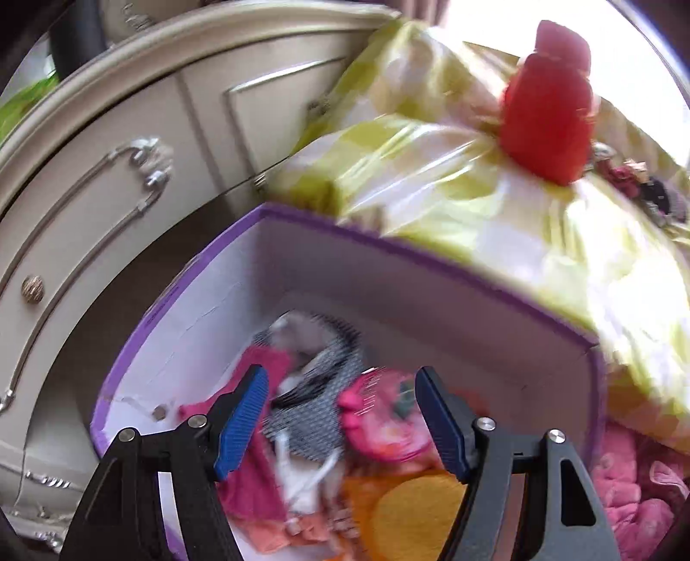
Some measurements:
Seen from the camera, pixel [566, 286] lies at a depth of 14.7 cm.
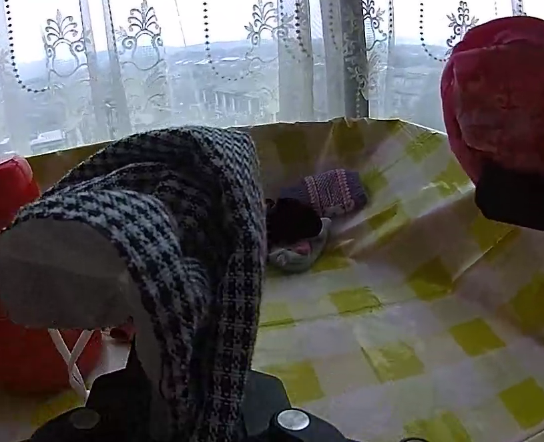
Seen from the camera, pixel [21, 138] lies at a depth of 60.4 cm.
